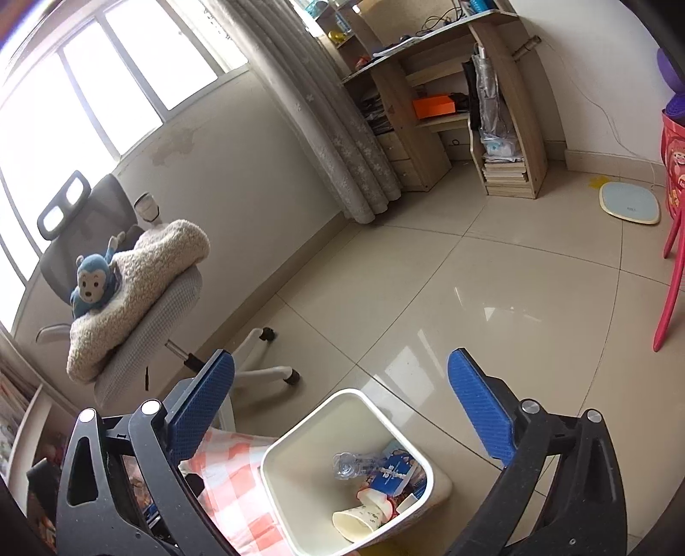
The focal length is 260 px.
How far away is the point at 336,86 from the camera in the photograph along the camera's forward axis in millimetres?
983

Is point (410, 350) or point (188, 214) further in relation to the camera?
point (188, 214)

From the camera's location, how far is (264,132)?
1152 millimetres

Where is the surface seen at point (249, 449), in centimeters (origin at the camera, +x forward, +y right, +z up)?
(42.5, -18.6, -34.0)

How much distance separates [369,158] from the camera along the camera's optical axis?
45.84 inches

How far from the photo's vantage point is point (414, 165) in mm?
1198

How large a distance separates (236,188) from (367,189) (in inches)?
25.15

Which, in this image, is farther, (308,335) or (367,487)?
(308,335)

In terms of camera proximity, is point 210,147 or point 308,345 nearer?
point 308,345

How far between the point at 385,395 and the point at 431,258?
20.30 inches

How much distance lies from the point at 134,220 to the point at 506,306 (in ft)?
4.044

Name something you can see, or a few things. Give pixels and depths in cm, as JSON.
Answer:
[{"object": "bin", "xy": [274, 475], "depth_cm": 33.8}, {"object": "blue box", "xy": [396, 473], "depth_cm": 37.9}]

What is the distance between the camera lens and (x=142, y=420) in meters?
0.055

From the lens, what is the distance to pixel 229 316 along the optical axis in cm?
128.8

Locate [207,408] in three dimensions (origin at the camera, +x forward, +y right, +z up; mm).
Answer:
(81, -50, -48)

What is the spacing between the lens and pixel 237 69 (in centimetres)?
97.3

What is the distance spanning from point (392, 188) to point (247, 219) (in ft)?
2.431

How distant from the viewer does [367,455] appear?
39.4 centimetres
